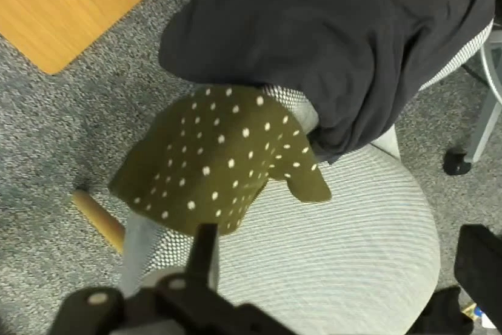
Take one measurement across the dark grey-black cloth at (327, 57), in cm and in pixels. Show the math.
Physical span ≈ 20.3 cm
Opposite edges: (159, 57), (452, 57)
Span in pixels = 452 - 159 = 293 px
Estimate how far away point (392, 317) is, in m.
0.720
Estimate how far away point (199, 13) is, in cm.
28.2
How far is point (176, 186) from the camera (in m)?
0.237
